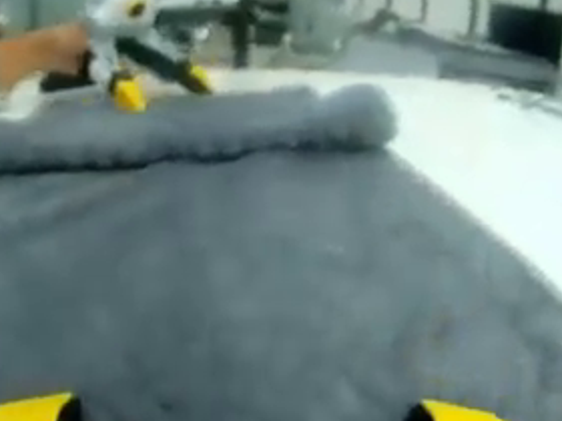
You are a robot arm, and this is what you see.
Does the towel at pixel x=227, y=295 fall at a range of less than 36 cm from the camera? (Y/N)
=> Y
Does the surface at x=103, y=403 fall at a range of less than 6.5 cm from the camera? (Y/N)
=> N
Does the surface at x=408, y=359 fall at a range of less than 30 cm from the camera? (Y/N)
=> Y
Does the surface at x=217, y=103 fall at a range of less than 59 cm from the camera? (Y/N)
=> Y
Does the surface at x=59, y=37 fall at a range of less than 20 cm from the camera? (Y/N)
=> N
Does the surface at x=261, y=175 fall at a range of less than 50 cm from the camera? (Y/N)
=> Y
